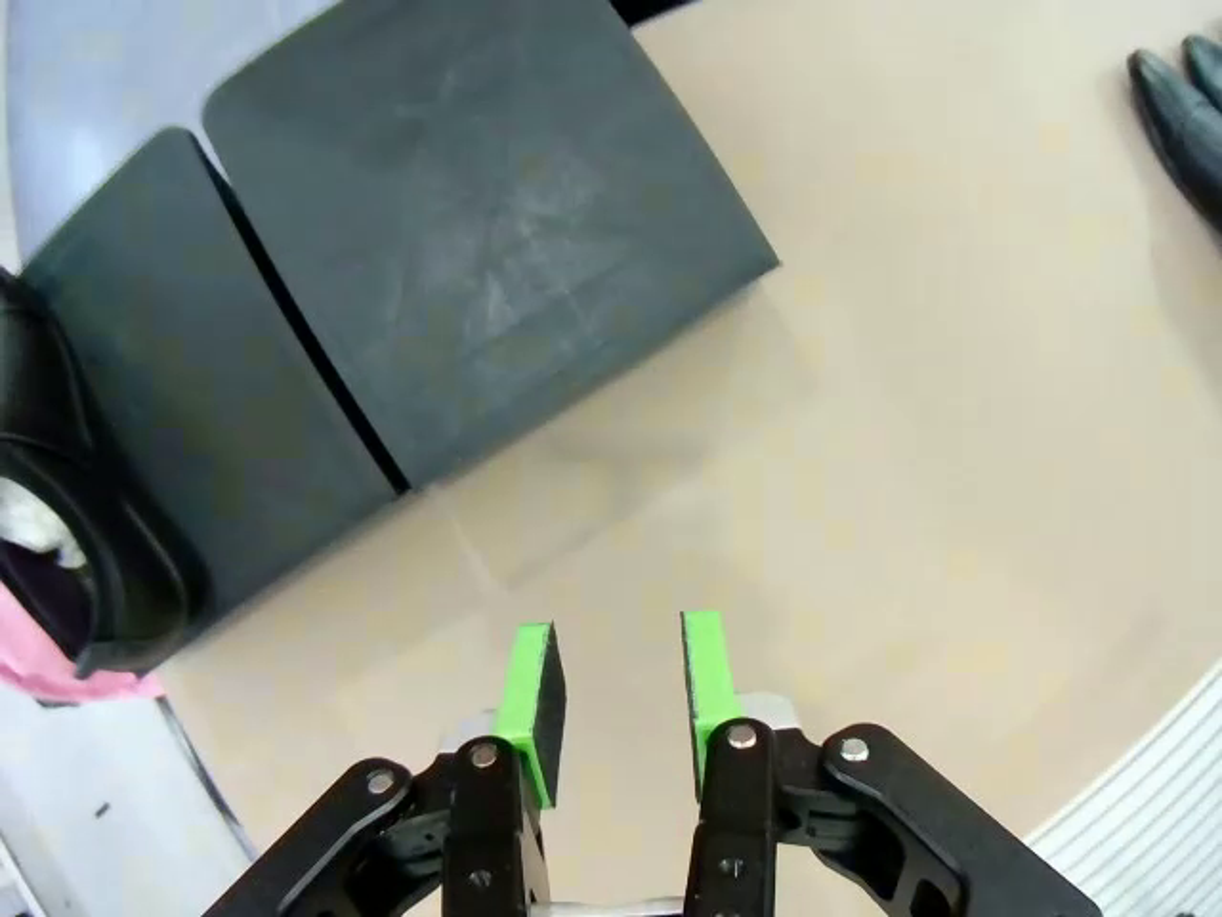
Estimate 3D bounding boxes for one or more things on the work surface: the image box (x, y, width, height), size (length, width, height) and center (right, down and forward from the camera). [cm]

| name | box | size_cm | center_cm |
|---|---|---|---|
| dark gray box | [23, 130, 372, 485] | [23.6, 13.2, 12.1] | [-22.3, -4.7, 34.4] |

